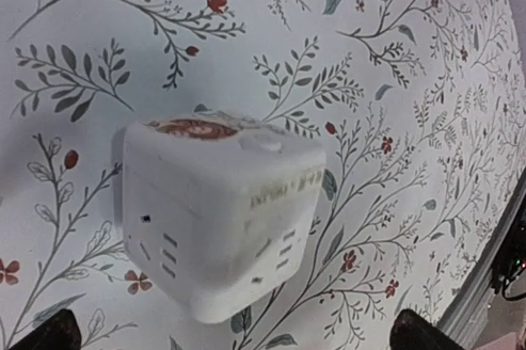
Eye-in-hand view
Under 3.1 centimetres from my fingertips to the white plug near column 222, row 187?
No.
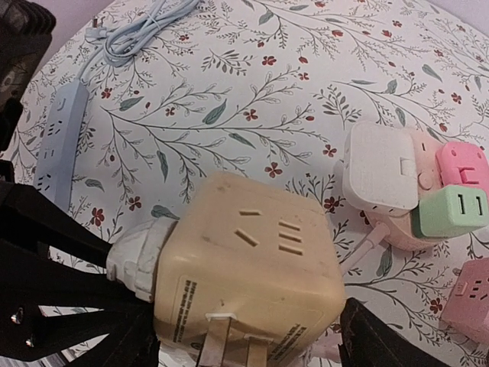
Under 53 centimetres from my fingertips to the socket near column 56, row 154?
Yes.
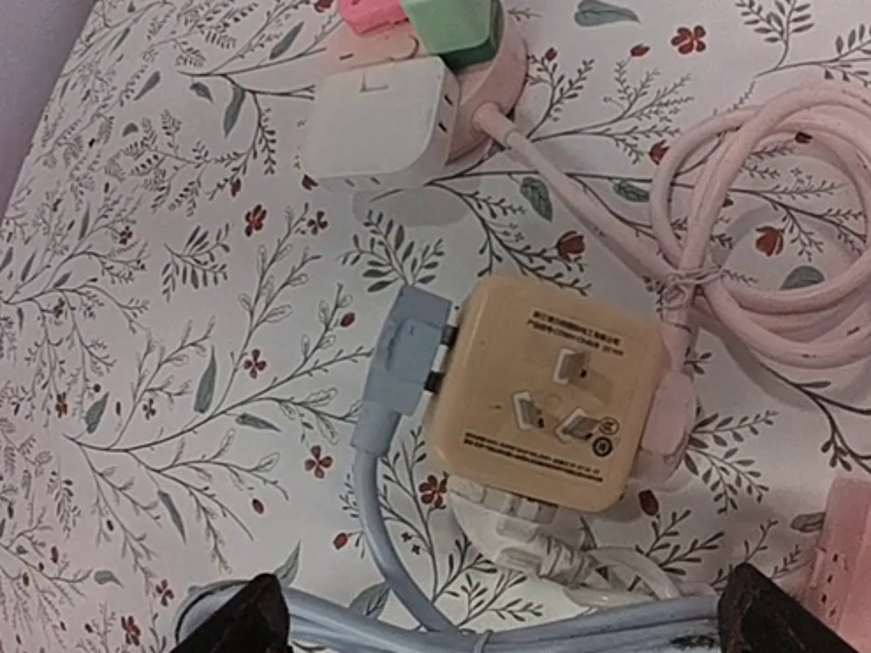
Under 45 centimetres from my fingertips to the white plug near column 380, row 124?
Yes.
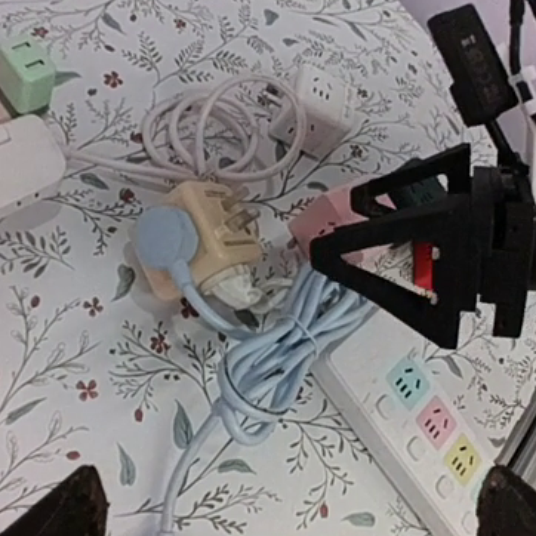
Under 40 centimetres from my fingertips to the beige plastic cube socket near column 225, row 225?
Yes.
